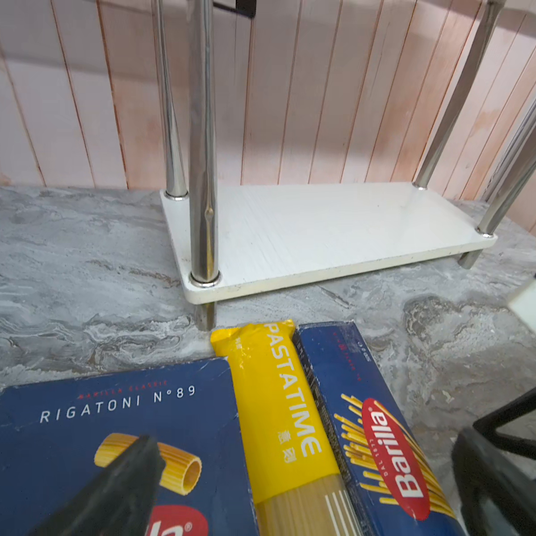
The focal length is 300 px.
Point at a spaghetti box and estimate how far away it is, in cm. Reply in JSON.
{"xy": [393, 486], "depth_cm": 21.6}
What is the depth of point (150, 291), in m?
0.354
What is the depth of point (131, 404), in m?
0.195
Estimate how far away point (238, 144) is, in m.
0.562
